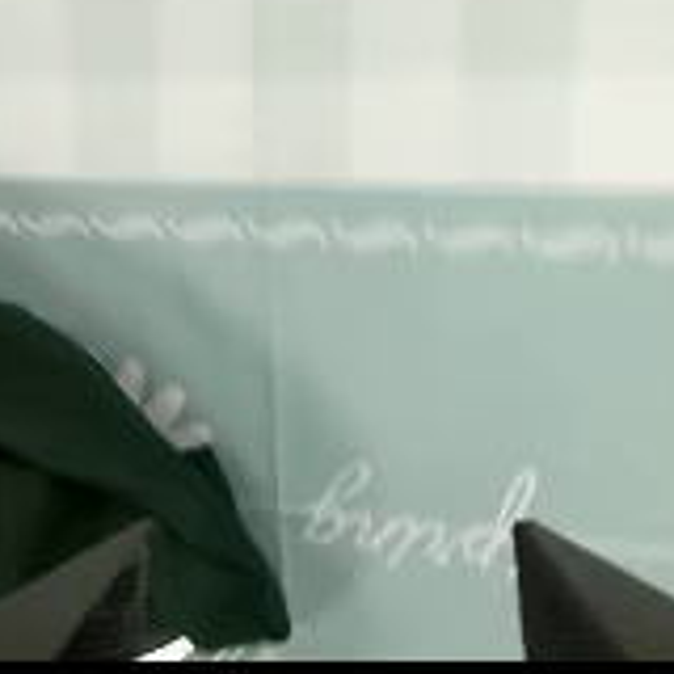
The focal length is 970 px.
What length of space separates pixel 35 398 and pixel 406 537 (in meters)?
0.158

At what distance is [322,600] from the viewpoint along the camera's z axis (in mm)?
414

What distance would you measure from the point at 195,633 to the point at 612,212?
0.236 m

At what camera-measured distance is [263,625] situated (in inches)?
15.70

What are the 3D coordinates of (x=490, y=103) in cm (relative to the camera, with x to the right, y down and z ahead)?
(5.4, -8.3, 34.4)

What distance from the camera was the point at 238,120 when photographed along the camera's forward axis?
377 millimetres

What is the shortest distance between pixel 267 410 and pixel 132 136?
124 mm

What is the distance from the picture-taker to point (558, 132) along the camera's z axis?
0.339 metres

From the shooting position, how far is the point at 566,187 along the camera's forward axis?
1.121 ft

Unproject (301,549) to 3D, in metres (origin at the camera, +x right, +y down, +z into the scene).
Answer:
(-0.015, 0.091, 0.410)

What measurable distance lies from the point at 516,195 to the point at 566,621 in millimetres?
210

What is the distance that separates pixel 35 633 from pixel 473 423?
0.826 feet

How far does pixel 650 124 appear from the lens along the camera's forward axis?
1.079ft

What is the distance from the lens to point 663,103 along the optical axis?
32.6 centimetres

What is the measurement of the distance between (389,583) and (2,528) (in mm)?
162

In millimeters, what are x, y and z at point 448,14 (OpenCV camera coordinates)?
(39, -113, 343)

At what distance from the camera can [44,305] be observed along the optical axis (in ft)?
1.386

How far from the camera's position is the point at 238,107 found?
37.6cm
